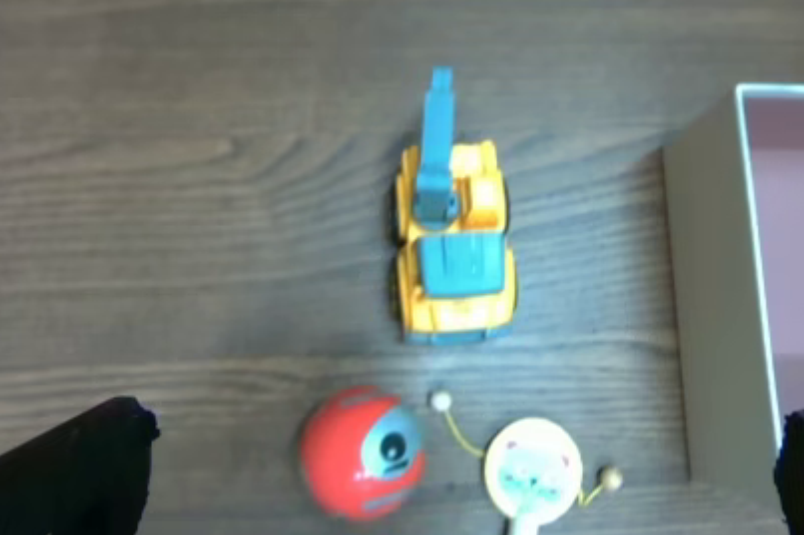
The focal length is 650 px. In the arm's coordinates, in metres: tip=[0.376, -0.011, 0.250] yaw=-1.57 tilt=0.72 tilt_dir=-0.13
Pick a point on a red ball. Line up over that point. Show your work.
Red ball: pixel (360, 454)
Where the gripper would land: (410, 390)
Gap right in the image ≈ -0.023 m
Gap up in the image ≈ -0.025 m
Image right, in the arm's axes = (cos(yaw), sin(yaw)) = (cos(-1.57), sin(-1.57)) = (0.001, -1.000)
Image up, in the arm's axes = (-sin(yaw), cos(yaw)) = (1.000, 0.001)
Move = gap right · image right + gap up · image up = -0.023 · (0.001, -1.000) + (-0.025) · (1.000, 0.001) = (-0.025, 0.023) m
New position = tip + move = (0.376, -0.011) + (-0.025, 0.023) = (0.351, 0.012) m
Distance to move = √((-0.025)² + 0.023²) = 0.034 m
Already lined up (within 0.02 m)? 0.034 ≥ 0.02, so no
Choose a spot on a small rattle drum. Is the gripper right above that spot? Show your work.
Small rattle drum: pixel (529, 472)
Where the gripper would land: (410, 390)
Gap right in the image ≈ 0.061 m
Gap up in the image ≈ -0.040 m
Image right, in the arm's axes = (cos(yaw), sin(yaw)) = (cos(-1.57), sin(-1.57)) = (0.001, -1.000)
Image up, in the arm's axes = (-sin(yaw), cos(yaw)) = (1.000, 0.001)
Move = gap right · image right + gap up · image up = 0.061 · (0.001, -1.000) + (-0.040) · (1.000, 0.001) = (-0.040, -0.061) m
New position = tip + move = (0.376, -0.011) + (-0.040, -0.061) = (0.336, -0.072) m
Distance to move = √((-0.040)² + (-0.061)²) = 0.073 m
Lined up (within 0.02 m)? 0.073 ≥ 0.02, so no
